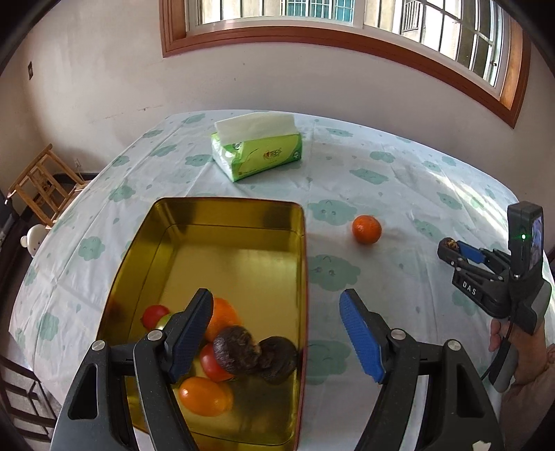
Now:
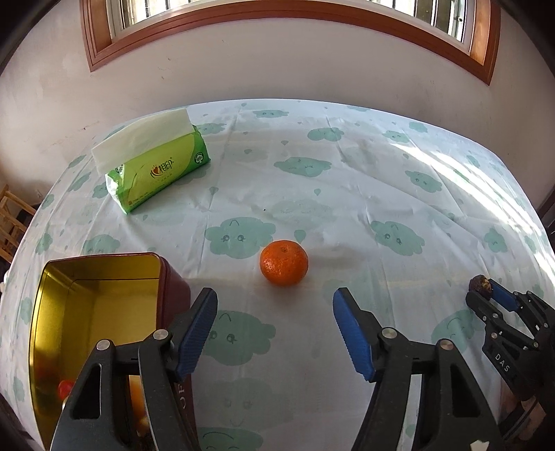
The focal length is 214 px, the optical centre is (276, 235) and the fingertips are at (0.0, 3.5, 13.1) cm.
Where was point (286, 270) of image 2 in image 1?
[371, 232]
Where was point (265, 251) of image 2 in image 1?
[358, 219]
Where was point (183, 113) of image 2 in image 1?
[291, 117]
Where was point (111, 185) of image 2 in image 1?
[226, 156]
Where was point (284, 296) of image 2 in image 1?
[365, 251]
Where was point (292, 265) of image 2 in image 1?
[375, 229]
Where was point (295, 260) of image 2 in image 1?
[376, 227]
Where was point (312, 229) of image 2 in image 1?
[378, 216]
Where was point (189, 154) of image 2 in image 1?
[292, 149]
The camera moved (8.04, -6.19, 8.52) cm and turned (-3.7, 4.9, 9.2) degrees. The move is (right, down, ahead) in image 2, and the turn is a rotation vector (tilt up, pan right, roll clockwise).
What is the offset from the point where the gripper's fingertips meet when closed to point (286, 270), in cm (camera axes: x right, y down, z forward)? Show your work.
Match in image 1: (371, 232)
Lens distortion: small
Corrected for the turn = (371, 232) rotated by (3.7, -4.9, -9.2) degrees = (348, 205)
Parallax in y = 205 - 270 = -65 px
Pixels from centre = 205 - 235 = -30 px
Depth = (focal length * move down - pixels from centre * move ahead) / parallax = (214 * (-6.19) - (-30) * 8.52) / (-65) = (-1324.66 - (-255.6)) / (-65) = -1069.06 / (-65) = 16.4 cm
Right of the camera = (x - centre x) * depth / focal length = (286 - 276) * 16.4 / 214 = 0.8 cm
Down from the camera = (y - centre y) * depth / focal length = (270 - 235) * 16.4 / 214 = 2.7 cm
Offset = (right, down, depth) - fingertips = (0.8, 2.7, 16.4) - (0.0, 3.5, 13.1) = (0.8, -0.8, 3.3) cm
Between the fingers? no
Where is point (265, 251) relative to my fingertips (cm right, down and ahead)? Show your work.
Match in image 1: (358, 219)
Lens distortion: too large to triangulate
Depth: about 16.4 cm
Right of the camera = (x - centre x) * depth / focal length = (265 - 276) * 16.4 / 214 = -0.8 cm
Down from the camera = (y - centre y) * depth / focal length = (251 - 235) * 16.4 / 214 = 1.2 cm
Offset = (right, down, depth) - fingertips = (-0.8, 1.2, 16.4) - (0.0, 3.5, 13.1) = (-0.8, -2.3, 3.3) cm
Between the fingers? no
